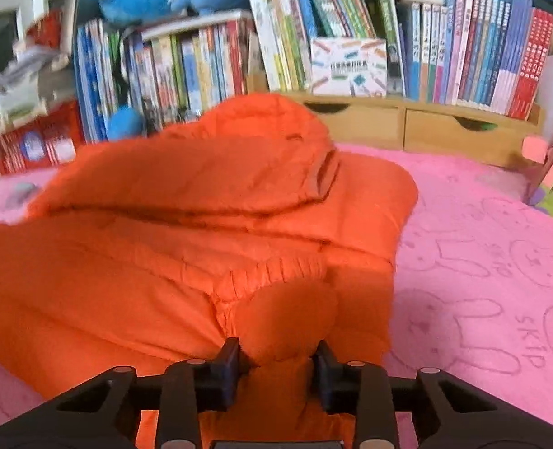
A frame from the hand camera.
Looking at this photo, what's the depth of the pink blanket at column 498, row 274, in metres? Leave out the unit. 0.250
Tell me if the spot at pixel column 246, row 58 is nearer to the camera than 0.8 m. yep
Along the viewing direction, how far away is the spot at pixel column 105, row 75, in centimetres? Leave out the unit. 55.8
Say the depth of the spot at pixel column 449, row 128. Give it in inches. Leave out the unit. 18.3
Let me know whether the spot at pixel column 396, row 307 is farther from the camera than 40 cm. nope
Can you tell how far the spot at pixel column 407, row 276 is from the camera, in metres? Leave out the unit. 0.259
